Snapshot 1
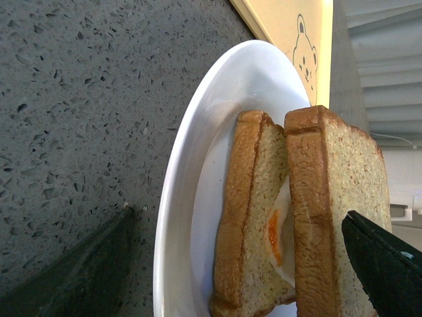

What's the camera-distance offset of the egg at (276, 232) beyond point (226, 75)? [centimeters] 4.5 cm
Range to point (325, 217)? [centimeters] 12.1 cm
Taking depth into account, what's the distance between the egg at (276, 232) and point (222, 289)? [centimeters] 4.4 cm
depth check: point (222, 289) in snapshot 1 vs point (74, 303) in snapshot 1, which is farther Point (222, 289) in snapshot 1
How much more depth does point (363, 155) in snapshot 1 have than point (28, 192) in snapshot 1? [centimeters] 9.3 cm
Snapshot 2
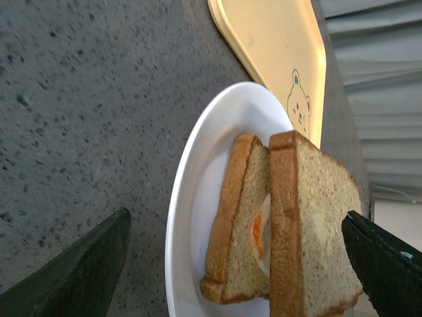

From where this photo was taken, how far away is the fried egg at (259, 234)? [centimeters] 18.8 cm
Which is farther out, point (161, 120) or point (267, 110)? Point (267, 110)
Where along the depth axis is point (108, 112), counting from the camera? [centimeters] 12.7 cm
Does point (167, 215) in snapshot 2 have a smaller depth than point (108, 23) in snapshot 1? No
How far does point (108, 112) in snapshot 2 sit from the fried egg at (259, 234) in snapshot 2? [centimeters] 12.9 cm
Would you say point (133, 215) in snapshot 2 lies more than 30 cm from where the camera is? No
